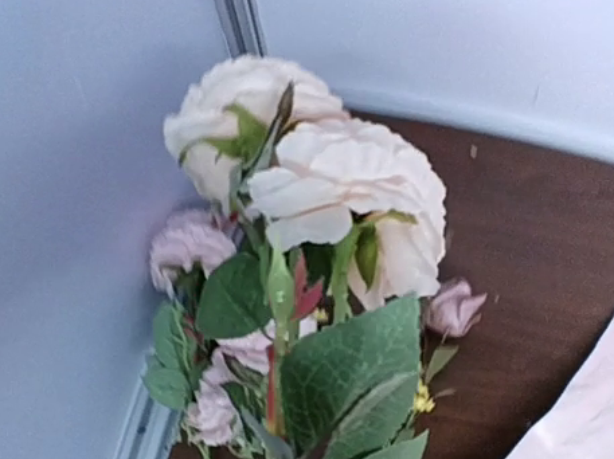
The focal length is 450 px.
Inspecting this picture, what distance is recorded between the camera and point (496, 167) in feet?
1.409

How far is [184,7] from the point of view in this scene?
0.356 meters

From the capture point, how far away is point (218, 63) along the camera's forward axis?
1.444 ft

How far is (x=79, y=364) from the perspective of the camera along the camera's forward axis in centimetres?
29.7

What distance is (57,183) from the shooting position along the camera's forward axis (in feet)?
0.832

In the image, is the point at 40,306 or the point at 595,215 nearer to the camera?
the point at 40,306

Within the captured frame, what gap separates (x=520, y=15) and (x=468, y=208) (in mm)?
193

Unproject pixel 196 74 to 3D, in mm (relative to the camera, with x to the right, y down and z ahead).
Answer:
(-103, -147, 403)

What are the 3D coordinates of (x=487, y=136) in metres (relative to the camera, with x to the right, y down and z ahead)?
(0.191, -0.101, 0.450)

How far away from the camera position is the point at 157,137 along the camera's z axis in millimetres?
361

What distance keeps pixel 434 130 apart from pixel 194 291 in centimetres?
29.3

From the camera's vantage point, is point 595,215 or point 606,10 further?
point 595,215

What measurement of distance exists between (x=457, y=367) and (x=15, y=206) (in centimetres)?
33.4

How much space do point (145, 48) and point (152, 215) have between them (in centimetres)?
14.0

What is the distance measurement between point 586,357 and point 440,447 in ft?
0.496

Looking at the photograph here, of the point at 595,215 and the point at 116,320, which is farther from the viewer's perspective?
the point at 595,215

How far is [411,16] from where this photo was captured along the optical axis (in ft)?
1.313

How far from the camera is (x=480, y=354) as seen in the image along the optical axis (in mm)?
340

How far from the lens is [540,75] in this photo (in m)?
0.407

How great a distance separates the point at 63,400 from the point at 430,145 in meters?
0.406

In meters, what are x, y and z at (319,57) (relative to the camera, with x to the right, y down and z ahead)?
(0.014, -0.191, 0.476)

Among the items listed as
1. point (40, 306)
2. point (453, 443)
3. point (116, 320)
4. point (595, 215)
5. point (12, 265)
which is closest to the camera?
point (12, 265)

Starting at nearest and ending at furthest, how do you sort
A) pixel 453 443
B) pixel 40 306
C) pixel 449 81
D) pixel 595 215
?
pixel 40 306, pixel 453 443, pixel 595 215, pixel 449 81
